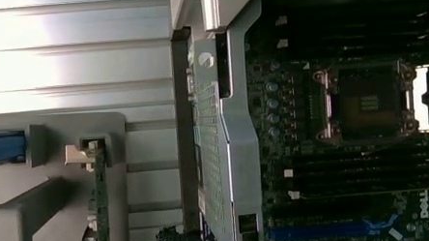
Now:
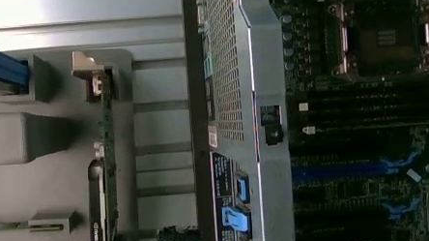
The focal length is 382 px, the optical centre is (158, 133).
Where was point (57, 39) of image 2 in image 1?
[54, 100]
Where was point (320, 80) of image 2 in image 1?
[305, 144]
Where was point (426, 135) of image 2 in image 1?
[407, 195]
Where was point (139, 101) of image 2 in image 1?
[132, 161]
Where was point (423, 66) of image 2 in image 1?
[404, 130]
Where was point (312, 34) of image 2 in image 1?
[297, 101]
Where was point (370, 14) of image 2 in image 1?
[353, 80]
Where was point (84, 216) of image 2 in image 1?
out of view
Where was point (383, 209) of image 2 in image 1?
out of view
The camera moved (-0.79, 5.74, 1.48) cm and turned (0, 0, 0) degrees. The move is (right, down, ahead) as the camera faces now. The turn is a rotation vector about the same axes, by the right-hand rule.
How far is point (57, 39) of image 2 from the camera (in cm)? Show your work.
In image 1: (54, 100)
Lens distortion: small
Corrected for the turn = (54, 100) rotated by (0, 0, 0) degrees = (54, 100)
Disparity in y = 100 - 39 = 61 px
Pixels from centre = 100 - 133 = -33 px
Depth = (focal length · move down - pixels from centre · move ahead) / disparity = (382 · 5.74 - (-33) · 1.48) / 61 = (2192.68 - (-48.84)) / 61 = 2241.52 / 61 = 36.7 cm
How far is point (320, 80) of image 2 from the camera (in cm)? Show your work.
In image 1: (305, 144)
Lens distortion: small
Corrected for the turn = (305, 144) rotated by (0, 0, 0) degrees = (305, 144)
Disparity in y = 144 - 80 = 64 px
Pixels from centre = 144 - 133 = 11 px
Depth = (focal length · move down - pixels from centre · move ahead) / disparity = (382 · 5.74 - 11 · 1.48) / 64 = (2192.68 - 16.28) / 64 = 2176.4 / 64 = 34.0 cm
